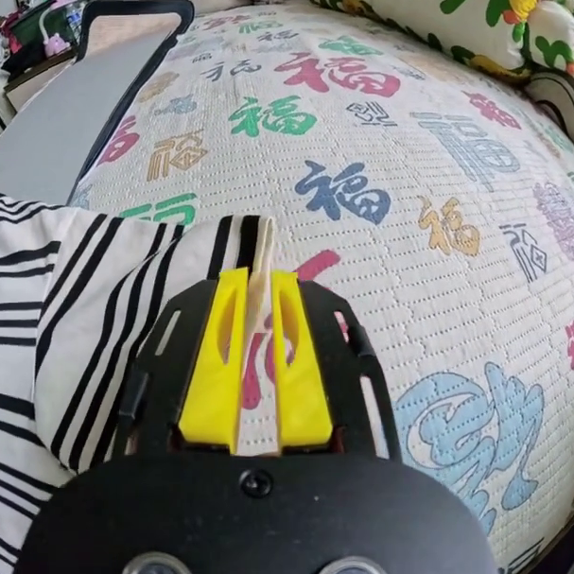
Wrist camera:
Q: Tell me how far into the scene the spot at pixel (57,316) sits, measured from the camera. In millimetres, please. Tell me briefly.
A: Somewhere near 179 mm.
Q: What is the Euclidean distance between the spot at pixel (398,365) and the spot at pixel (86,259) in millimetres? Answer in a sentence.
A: They're about 280 mm apart.
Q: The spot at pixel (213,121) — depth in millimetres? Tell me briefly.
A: Estimated at 299 mm.
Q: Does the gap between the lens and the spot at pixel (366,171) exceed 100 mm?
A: yep
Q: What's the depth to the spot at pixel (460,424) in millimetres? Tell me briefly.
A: 159 mm, roughly.
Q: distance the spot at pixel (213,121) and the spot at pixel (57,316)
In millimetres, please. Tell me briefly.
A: approx 294 mm
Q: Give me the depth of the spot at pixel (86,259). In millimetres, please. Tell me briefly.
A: Maybe 203 mm.
